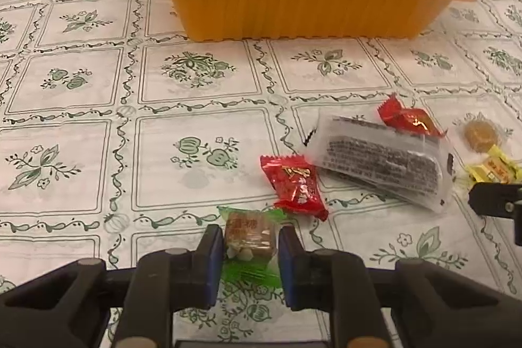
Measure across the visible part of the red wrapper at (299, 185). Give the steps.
Real size ≈ 2.1 cm
Opposite edges: (276, 192), (316, 181)
Apparent size = √((316 − 276)² + (192 − 181)²) = 41 px
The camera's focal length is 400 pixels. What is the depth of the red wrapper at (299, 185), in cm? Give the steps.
Depth = focal length × real size / apparent size = 400 × 2.1 / 41 = 20.5 cm
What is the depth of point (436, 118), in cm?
26.4
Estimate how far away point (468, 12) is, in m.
0.397
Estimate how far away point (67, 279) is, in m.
0.084
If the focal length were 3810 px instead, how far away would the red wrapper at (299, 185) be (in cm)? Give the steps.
Depth = focal length × real size / apparent size = 3810 × 2.1 / 41 = 195.1 cm
